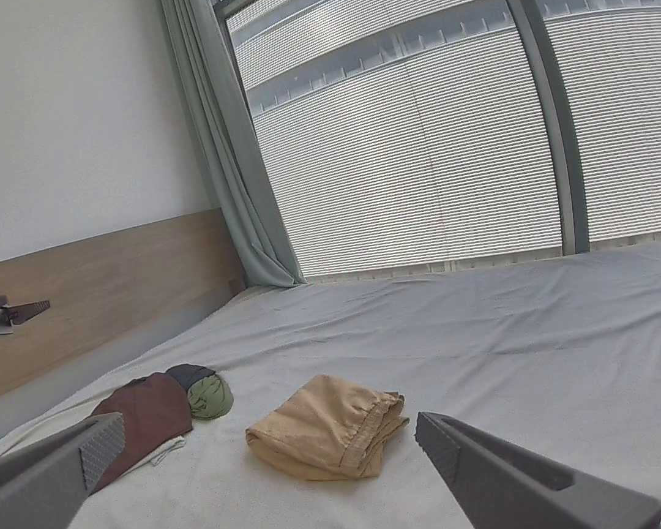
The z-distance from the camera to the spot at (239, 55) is 1.514 m.
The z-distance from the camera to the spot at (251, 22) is 1.451 m.
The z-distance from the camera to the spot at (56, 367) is 0.769 m.
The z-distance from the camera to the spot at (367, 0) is 1.258 m.
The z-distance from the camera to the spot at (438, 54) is 1.242 m.
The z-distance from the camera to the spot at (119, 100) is 1.153 m.
